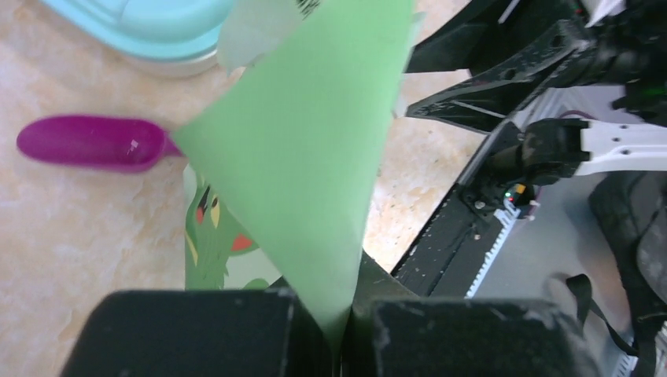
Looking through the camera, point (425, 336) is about 0.031 metres away.
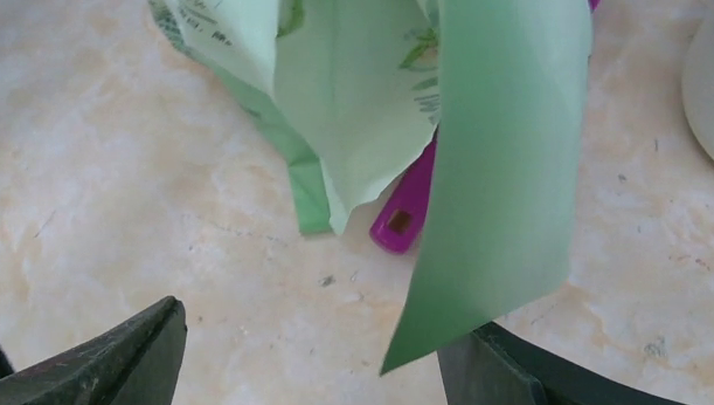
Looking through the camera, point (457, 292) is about 0.110 metres away.
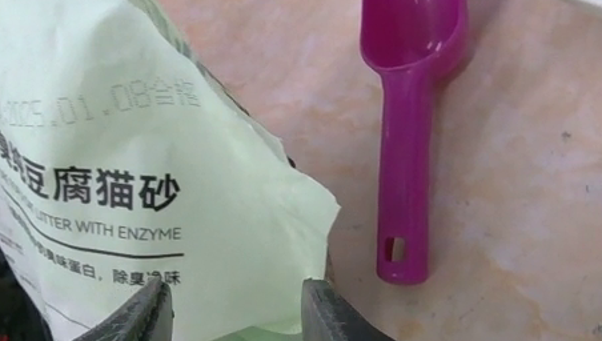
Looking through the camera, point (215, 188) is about 0.166 metres away.
